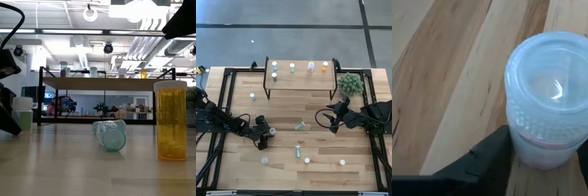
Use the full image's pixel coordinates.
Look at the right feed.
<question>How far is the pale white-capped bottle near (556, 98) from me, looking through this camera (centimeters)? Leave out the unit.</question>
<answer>6.1</answer>
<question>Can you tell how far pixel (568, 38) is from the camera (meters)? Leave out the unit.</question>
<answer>0.065</answer>
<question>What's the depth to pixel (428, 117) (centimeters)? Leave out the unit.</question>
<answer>12.6</answer>
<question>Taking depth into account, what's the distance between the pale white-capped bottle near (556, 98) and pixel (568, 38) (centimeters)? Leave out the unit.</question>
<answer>2.1</answer>
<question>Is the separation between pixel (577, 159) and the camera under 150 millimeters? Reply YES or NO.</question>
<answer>YES</answer>
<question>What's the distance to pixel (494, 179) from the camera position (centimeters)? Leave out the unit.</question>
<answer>6.8</answer>
